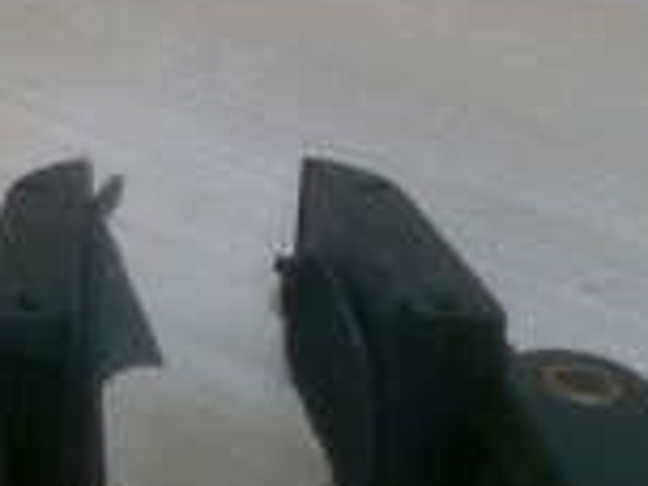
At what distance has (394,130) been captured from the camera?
14.9 centimetres

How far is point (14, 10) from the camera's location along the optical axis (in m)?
0.156

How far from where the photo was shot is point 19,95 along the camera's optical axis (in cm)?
15.1

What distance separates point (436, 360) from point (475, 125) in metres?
0.081

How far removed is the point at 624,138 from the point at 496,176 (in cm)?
1.9

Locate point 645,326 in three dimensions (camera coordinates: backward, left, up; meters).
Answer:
(-0.140, -0.042, -0.011)

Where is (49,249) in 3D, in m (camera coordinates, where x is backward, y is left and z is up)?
(-0.077, 0.024, -0.001)

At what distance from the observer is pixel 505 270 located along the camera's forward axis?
0.142m

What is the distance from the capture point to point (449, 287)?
78mm

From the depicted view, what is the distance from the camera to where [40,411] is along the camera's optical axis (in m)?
0.069

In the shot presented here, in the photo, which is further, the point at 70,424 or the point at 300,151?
the point at 300,151

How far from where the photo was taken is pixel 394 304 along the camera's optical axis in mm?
75

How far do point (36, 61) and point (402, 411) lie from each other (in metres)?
0.104

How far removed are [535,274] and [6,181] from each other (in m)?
0.082

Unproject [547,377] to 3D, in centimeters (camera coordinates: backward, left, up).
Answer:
(-7.5, -1.6, -1.0)

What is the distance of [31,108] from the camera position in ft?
0.492

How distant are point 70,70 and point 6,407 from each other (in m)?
0.096

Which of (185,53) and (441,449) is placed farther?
(185,53)

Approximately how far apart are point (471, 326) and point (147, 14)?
10.2 cm

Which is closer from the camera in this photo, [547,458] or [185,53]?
[547,458]

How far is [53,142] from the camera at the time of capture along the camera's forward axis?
0.148 meters
